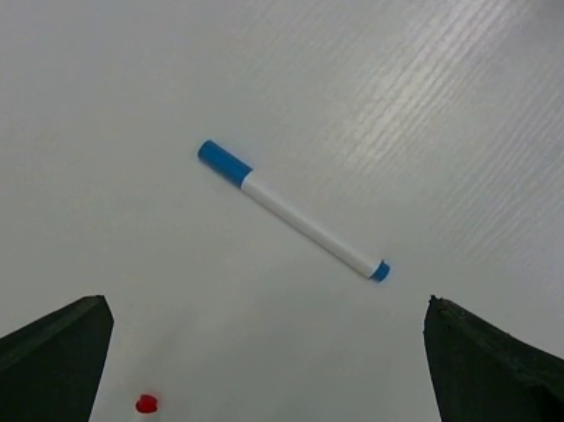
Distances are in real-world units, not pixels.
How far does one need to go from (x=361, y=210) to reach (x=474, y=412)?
0.660 feet

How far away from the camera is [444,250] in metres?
0.301

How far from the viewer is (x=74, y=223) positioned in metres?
0.322

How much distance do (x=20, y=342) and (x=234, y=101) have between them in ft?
0.740

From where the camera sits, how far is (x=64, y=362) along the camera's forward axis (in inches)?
4.72

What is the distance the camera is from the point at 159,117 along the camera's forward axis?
31.7 centimetres

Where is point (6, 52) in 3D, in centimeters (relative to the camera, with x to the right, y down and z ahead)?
(-15.9, -9.2, 32.7)

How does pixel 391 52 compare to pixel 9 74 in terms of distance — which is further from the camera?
pixel 9 74

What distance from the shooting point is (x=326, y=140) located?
0.307 meters

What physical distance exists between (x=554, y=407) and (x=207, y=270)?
9.89 inches

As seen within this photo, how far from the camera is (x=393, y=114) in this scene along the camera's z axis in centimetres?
30.4

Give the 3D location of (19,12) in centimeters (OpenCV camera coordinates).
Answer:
(-15.1, -11.4, 32.6)

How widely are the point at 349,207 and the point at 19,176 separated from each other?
0.191 meters

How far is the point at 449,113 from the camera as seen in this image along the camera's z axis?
0.301 m

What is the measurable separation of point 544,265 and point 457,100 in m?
0.100

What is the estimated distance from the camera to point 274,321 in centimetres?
31.0

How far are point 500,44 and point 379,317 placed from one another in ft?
0.521

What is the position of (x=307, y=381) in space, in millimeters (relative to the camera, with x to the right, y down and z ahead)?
(14, 95, 308)

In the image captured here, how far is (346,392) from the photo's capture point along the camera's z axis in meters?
0.306

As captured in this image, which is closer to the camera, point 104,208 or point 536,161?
point 536,161
